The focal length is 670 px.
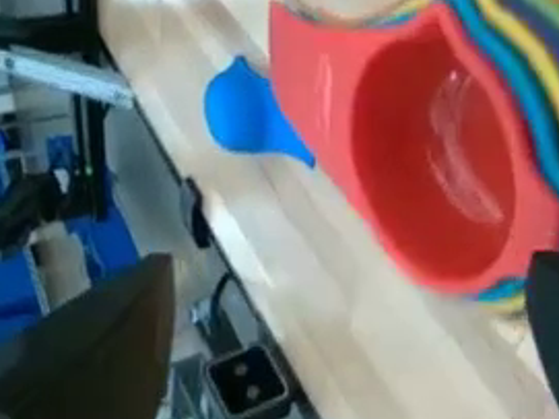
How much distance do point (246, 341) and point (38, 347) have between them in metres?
0.40

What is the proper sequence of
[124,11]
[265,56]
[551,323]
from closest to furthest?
1. [551,323]
2. [265,56]
3. [124,11]

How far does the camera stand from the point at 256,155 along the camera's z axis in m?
0.40

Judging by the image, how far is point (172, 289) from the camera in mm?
104

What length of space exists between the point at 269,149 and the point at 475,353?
16.6 centimetres

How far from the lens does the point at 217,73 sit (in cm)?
42.7

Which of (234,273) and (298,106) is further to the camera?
(234,273)

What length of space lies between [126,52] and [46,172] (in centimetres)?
28.7

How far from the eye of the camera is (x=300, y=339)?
41.7 centimetres

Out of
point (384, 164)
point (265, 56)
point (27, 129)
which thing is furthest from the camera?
point (27, 129)

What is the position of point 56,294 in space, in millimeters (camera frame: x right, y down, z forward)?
(-1277, 479, 3851)

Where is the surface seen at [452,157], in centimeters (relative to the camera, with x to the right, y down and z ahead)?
(4.5, -1.3, 17.1)

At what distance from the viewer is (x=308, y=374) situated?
41.7 centimetres

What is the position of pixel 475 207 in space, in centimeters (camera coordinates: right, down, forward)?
(4.9, -0.1, 16.7)

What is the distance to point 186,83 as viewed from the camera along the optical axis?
0.49m

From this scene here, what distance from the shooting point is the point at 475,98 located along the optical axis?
160 millimetres

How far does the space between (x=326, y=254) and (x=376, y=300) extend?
44mm

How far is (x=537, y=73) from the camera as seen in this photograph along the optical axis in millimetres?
121

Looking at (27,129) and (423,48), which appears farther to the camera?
(27,129)

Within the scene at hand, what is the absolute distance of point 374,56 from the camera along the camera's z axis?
0.16 metres

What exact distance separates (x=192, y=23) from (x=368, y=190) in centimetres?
30.7

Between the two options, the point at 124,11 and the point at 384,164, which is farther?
the point at 124,11

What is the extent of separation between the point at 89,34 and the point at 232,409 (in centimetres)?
43.5
